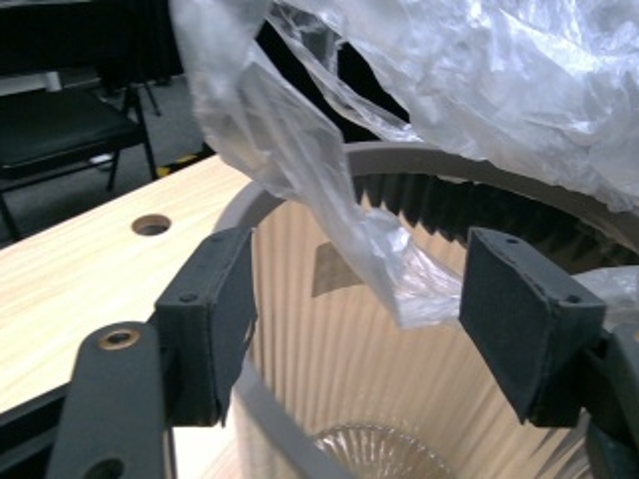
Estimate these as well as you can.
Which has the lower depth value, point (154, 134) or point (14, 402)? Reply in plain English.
Point (154, 134) and point (14, 402) differ in depth, and the closer of them is point (14, 402).
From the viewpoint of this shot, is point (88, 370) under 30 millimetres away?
no
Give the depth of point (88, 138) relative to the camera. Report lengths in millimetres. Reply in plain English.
The estimated depth of point (88, 138) from the camera is 1211 millimetres.
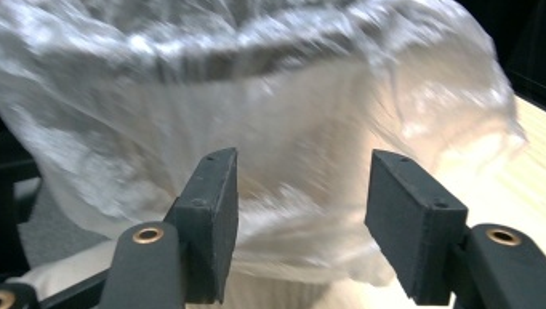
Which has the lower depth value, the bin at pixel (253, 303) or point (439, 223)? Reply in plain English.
The bin at pixel (253, 303) and point (439, 223) differ in depth, and the closer of them is point (439, 223).
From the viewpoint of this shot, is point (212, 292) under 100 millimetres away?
yes
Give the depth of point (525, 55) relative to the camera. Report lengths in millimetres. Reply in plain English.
The estimated depth of point (525, 55) from the camera is 1504 millimetres.
